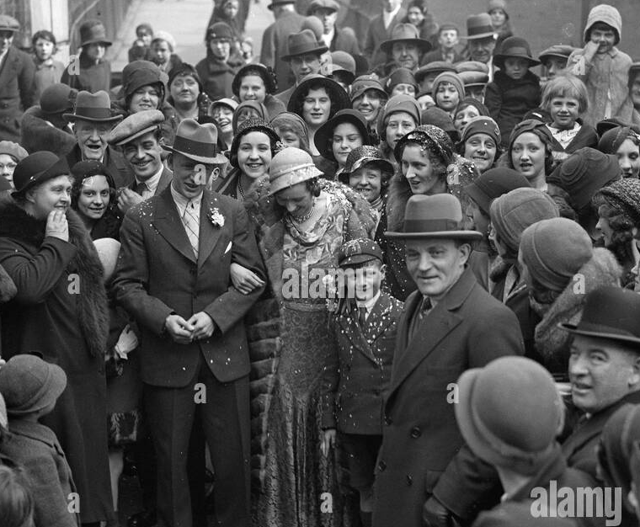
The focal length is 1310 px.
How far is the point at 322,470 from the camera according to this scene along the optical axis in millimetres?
6502

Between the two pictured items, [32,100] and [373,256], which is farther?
[32,100]

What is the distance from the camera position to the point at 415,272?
4.85m

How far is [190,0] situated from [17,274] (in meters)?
34.5

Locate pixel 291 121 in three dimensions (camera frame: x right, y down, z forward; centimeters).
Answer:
(-17, -86, 796)

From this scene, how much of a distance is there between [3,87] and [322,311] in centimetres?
696

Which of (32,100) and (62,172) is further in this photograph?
(32,100)

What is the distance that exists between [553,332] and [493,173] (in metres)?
1.74

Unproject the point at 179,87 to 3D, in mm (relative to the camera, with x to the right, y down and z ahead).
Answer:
(-1043, -1304, 9827)

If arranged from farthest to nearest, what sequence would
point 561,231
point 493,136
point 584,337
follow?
point 493,136
point 561,231
point 584,337

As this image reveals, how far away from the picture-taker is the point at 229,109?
9.49 m

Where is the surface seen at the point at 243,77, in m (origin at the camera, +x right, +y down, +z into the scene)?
(-0.58, -1.40, 10.00)

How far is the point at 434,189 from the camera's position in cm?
681

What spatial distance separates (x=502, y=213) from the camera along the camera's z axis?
573 centimetres

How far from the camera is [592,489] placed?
3834 mm

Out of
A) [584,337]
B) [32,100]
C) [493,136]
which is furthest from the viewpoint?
[32,100]

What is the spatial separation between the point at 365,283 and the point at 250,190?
3.96ft

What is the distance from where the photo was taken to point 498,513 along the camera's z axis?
3099 mm

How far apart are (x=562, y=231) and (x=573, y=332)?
96 centimetres

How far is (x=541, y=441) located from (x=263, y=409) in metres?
3.02

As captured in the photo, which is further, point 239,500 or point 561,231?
point 239,500

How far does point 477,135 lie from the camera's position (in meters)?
7.85

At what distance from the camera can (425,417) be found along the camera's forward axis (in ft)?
15.5
